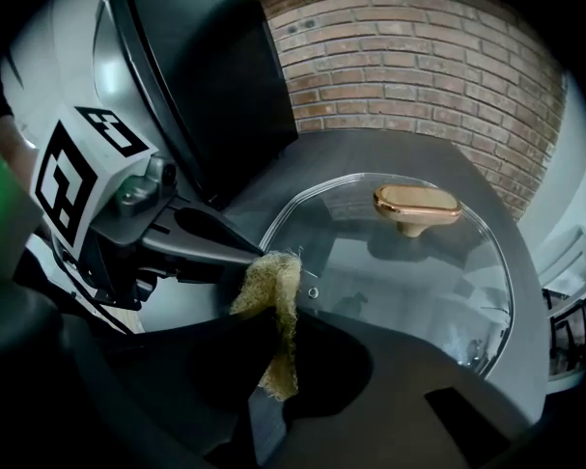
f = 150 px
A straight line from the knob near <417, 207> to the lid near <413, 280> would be 2.9 inches long.
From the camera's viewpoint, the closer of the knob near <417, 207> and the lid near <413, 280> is the knob.
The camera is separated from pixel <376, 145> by 13.5 inches.
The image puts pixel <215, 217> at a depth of 5.2 inches.
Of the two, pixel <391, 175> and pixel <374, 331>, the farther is pixel <391, 175>.
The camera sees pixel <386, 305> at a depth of 4.3 inches.
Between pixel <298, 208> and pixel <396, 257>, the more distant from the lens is pixel <298, 208>.
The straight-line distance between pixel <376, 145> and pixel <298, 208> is 13.2 inches.
